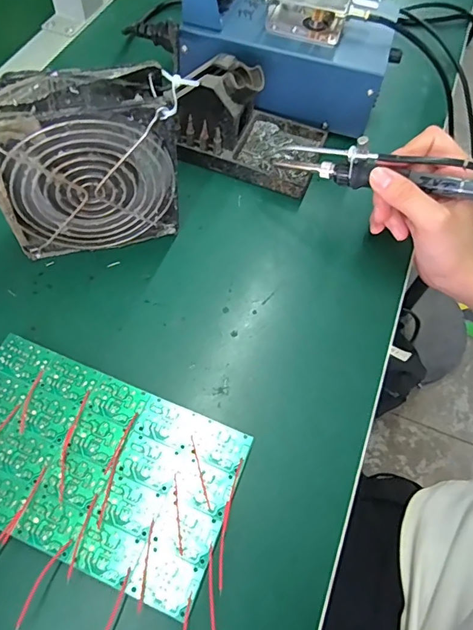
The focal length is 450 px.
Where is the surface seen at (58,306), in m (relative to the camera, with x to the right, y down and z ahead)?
(-0.129, -0.006, 0.317)

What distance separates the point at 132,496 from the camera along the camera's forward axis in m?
0.253

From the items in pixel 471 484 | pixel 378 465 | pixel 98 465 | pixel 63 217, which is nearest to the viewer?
pixel 98 465

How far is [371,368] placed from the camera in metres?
0.319

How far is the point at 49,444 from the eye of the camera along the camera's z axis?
0.857 ft

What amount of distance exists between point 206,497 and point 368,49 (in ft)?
1.243

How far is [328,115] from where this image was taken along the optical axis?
415 millimetres

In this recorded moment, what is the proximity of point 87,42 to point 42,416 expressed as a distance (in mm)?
415

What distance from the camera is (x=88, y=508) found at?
0.809ft

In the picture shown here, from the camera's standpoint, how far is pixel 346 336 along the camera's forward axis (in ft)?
1.083

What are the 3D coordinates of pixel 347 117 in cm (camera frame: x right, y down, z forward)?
(9.9, -17.8, 41.1)

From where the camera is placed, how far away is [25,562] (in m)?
0.243

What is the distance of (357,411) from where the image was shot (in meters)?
0.305

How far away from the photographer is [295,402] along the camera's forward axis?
306 mm

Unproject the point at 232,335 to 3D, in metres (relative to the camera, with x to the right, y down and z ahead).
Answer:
(-0.003, 0.015, 0.324)

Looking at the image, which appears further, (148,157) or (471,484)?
(471,484)

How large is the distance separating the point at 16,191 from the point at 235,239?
0.166 metres

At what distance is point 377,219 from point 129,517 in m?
0.274

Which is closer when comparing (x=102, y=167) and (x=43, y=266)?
(x=102, y=167)

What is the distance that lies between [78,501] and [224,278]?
185 mm

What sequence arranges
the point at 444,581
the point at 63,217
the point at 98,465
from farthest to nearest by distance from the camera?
1. the point at 444,581
2. the point at 63,217
3. the point at 98,465

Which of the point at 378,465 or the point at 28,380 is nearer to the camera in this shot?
the point at 28,380

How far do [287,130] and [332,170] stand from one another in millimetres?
96
